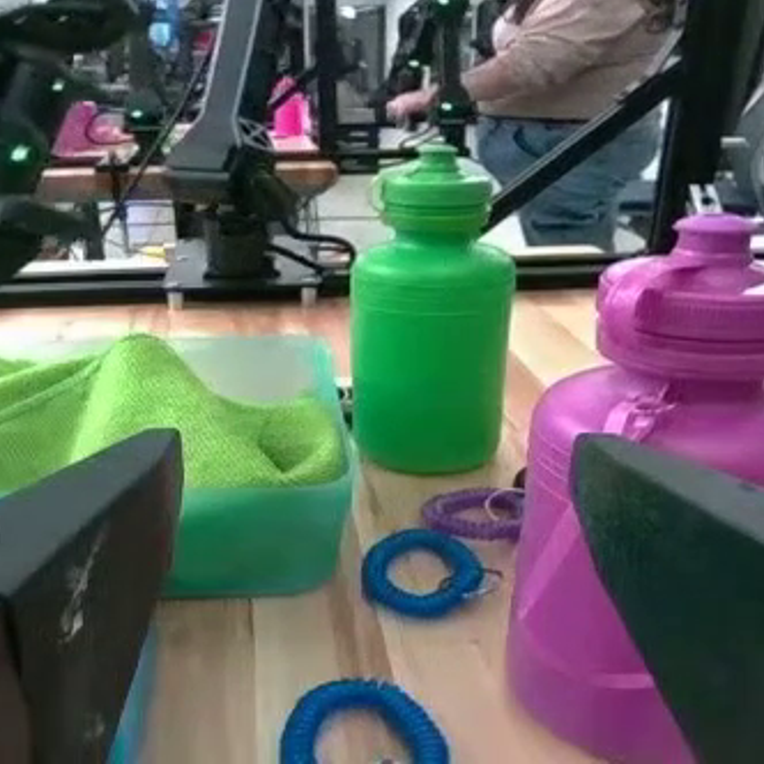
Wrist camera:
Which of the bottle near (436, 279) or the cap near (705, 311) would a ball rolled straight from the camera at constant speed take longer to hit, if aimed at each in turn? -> the bottle
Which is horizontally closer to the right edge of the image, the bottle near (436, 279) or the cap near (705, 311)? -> the cap
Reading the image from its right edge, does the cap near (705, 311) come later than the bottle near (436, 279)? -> no
